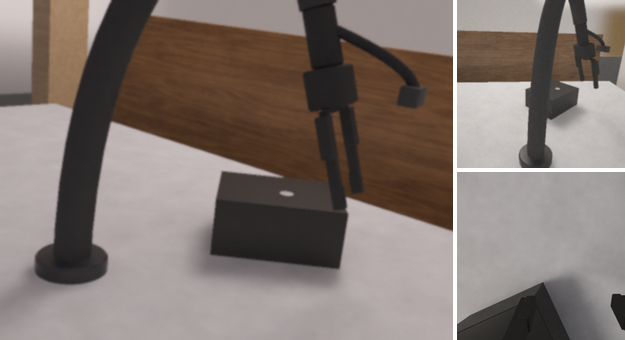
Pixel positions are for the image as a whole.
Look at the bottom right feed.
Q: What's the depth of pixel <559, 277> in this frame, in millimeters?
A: about 243 millimeters
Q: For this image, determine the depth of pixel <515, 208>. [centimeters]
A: about 25.0 centimeters
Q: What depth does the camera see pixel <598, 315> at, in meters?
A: about 0.233 meters
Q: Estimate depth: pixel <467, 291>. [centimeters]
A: about 27.3 centimeters
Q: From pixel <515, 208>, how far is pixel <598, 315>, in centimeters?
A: about 25.4 centimeters
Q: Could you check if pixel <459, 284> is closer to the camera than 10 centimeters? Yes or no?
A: no
